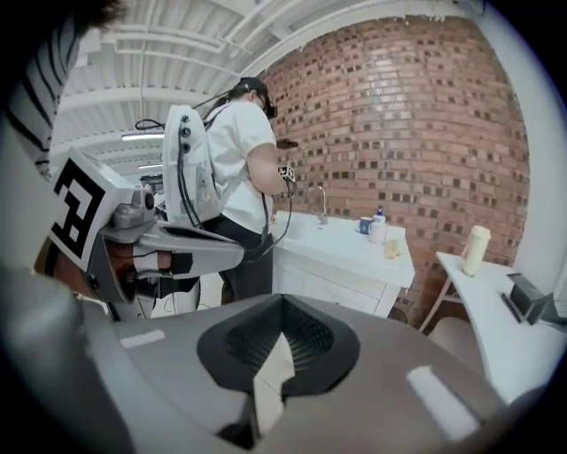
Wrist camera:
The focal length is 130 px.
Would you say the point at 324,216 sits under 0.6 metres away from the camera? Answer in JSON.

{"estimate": false}

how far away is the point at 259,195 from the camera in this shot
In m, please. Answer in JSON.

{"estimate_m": 0.503}

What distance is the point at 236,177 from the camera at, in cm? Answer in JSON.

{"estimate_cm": 43.7}

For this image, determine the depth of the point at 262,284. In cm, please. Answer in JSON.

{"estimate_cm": 55.8}

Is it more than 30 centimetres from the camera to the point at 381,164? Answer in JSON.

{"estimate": true}

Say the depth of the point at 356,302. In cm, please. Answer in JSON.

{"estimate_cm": 44.0}

